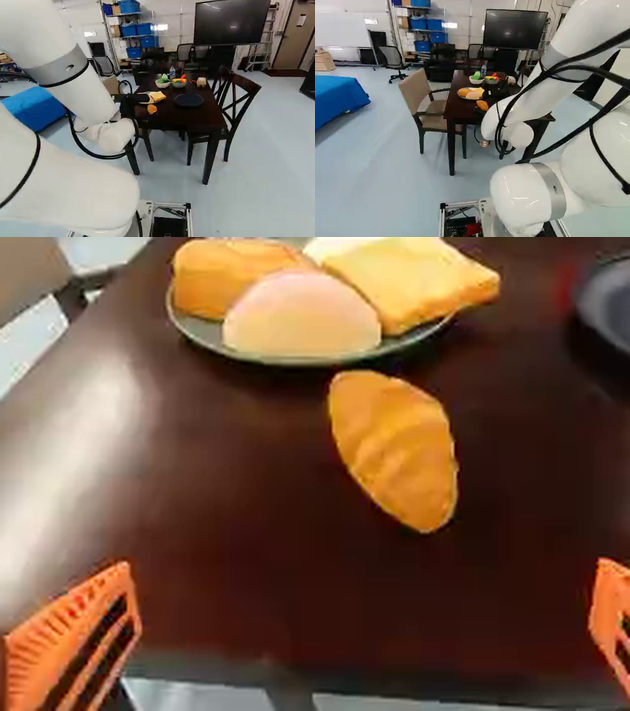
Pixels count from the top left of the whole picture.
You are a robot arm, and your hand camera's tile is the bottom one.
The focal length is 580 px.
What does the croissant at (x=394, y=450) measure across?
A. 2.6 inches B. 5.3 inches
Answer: A
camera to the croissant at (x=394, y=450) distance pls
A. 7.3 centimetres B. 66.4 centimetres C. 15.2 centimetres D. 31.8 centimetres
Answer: D
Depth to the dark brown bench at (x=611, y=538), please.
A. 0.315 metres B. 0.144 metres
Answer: A
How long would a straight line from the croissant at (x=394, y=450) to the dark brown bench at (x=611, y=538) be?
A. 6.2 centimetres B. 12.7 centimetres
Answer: B
